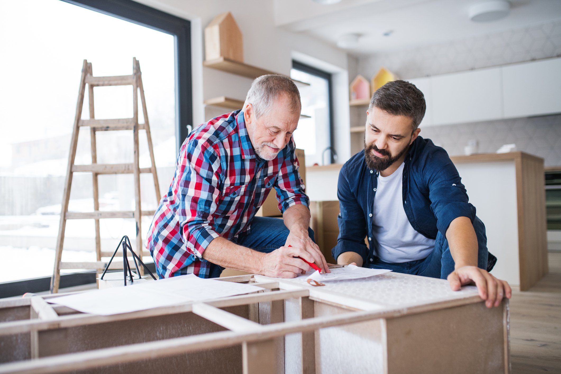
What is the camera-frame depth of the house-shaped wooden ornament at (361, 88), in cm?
556.6
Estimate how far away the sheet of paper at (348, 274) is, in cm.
105.9
